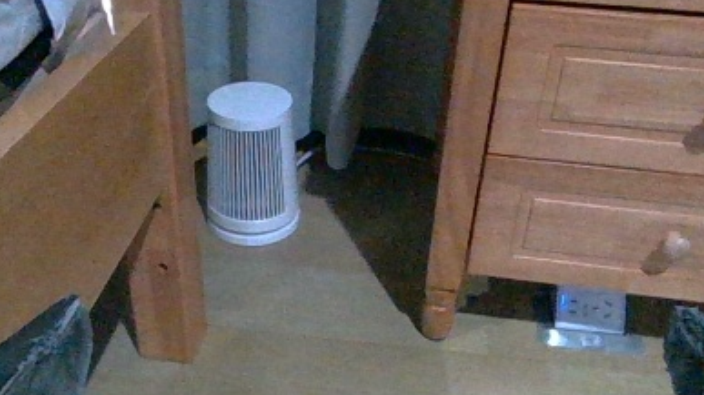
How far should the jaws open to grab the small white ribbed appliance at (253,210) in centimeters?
About 11.6 cm
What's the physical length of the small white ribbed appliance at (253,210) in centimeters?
About 21.6 cm
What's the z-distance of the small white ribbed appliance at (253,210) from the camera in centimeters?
About 97.6 cm
